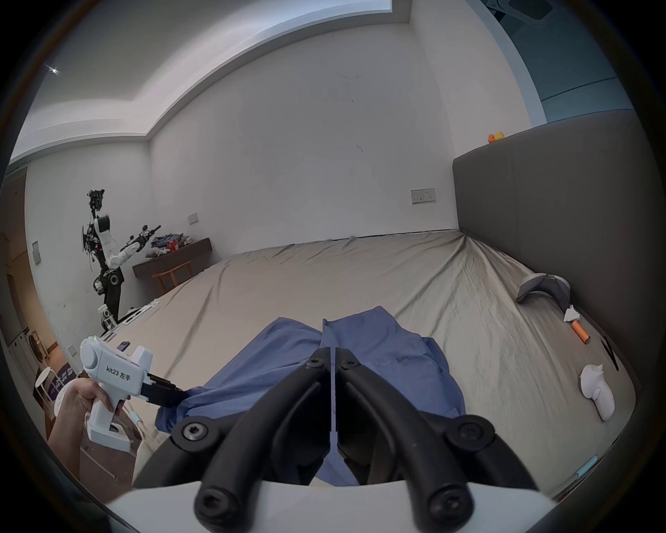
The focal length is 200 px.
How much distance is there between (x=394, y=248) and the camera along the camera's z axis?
3.322 ft

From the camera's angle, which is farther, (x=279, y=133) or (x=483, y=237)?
(x=279, y=133)

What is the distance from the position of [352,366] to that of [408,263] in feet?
2.537

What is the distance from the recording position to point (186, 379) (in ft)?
1.111

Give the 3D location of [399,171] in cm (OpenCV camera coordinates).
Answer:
(45.7, -66.2, 121.5)

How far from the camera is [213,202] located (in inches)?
63.66

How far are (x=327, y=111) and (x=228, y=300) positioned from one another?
139.6cm

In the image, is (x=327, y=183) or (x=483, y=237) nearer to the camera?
(x=483, y=237)

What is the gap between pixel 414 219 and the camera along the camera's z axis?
4.300 ft

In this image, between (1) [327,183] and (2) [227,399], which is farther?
(1) [327,183]

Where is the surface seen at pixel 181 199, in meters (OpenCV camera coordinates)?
(-1.699, -0.750, 1.690)

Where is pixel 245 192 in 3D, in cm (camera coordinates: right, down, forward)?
(-75.3, -63.8, 151.4)

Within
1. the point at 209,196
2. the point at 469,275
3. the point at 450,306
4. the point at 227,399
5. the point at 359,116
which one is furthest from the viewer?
the point at 209,196

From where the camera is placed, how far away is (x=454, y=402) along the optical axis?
0.213 meters

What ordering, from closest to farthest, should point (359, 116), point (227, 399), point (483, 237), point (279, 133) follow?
point (227, 399) < point (483, 237) < point (359, 116) < point (279, 133)

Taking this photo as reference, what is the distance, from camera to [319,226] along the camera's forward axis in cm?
148.7

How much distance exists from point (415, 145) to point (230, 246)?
1.816 m

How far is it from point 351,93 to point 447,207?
1.097 meters

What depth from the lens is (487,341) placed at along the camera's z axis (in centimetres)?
30.9

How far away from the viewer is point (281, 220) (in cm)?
153.7

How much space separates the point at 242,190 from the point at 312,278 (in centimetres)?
120.2

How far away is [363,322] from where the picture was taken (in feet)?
1.514

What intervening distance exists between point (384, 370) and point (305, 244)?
1.272 m
